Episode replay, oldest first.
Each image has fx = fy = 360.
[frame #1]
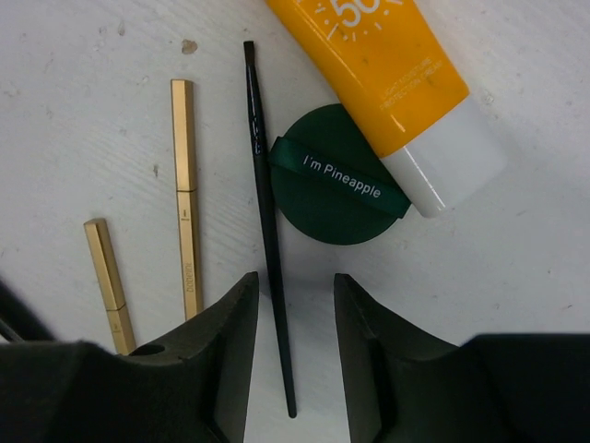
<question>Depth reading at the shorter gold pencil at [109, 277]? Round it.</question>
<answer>15 centimetres</answer>
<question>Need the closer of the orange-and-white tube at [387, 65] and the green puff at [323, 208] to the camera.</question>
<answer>the orange-and-white tube</answer>
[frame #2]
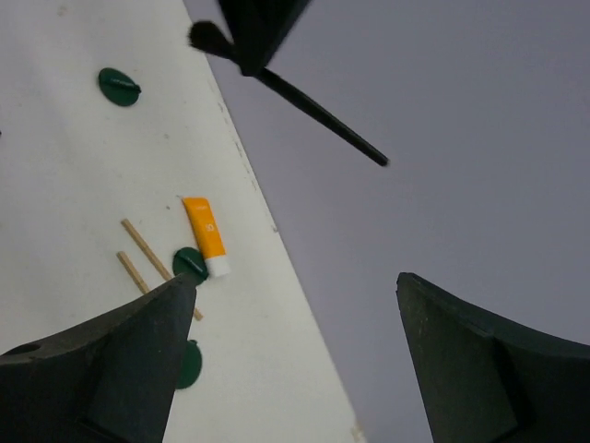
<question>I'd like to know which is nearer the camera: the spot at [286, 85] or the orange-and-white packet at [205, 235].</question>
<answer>the spot at [286, 85]</answer>
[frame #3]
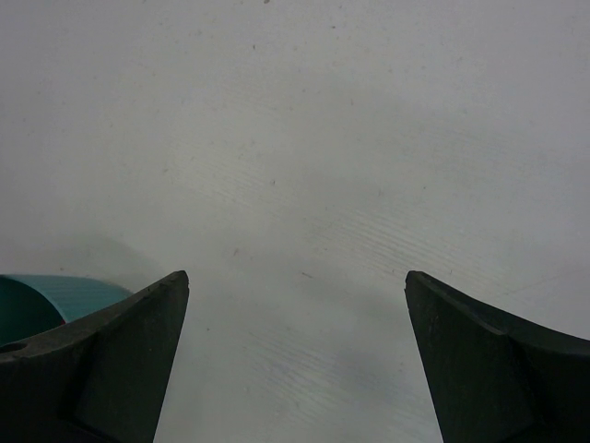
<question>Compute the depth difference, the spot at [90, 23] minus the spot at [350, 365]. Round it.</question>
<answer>10 centimetres</answer>
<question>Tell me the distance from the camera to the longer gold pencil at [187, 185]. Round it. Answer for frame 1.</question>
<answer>14 centimetres</answer>
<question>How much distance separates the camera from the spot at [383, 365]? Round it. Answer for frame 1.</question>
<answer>6 centimetres</answer>
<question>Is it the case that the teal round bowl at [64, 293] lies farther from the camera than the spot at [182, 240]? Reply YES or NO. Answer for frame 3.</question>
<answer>NO</answer>
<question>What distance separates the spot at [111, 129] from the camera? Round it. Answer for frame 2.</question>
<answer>44 centimetres</answer>
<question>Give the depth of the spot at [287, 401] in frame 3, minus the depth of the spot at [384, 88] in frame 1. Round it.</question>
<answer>17 centimetres</answer>
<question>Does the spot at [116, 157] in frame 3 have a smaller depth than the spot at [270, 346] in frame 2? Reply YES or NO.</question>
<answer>YES</answer>
